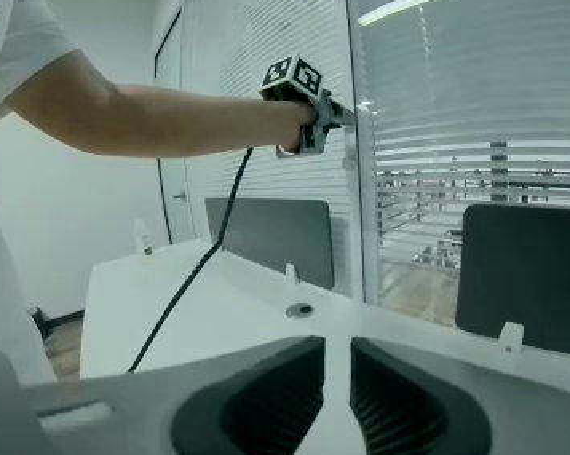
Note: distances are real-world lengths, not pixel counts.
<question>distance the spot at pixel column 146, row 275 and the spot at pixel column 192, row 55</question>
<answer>About 115.0 centimetres.</answer>
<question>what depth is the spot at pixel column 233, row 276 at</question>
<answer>About 81.5 centimetres.</answer>
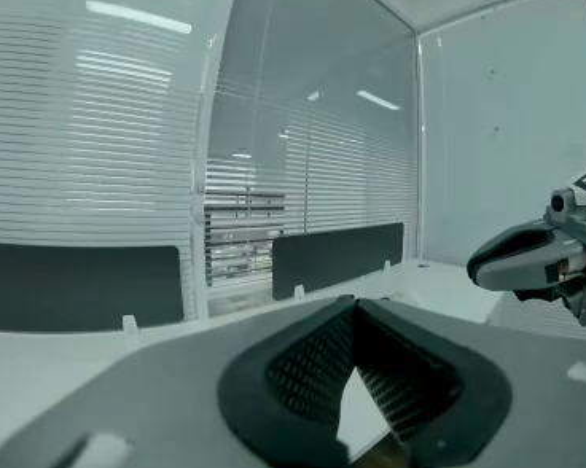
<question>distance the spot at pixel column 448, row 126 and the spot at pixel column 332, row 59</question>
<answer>About 80.6 centimetres.</answer>
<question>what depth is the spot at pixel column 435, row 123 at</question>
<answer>About 118.7 centimetres.</answer>
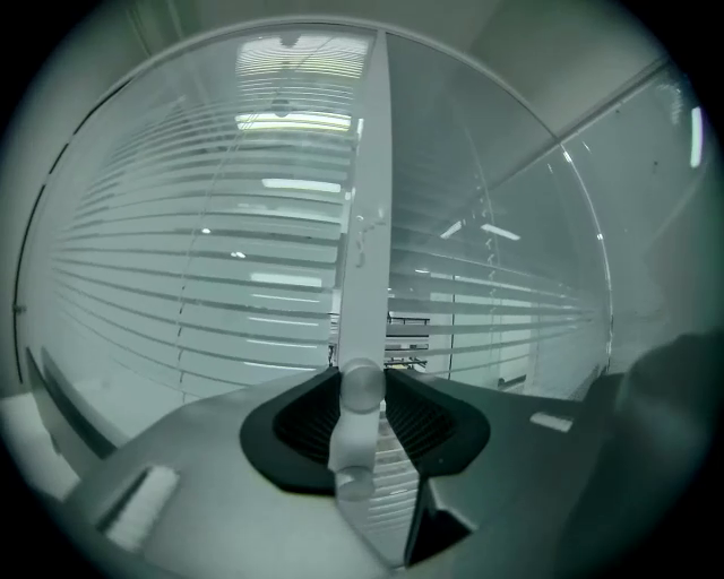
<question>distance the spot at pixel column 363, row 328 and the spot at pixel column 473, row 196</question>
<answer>About 23.0 centimetres.</answer>
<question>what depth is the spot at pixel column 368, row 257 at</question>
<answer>About 11.9 centimetres.</answer>
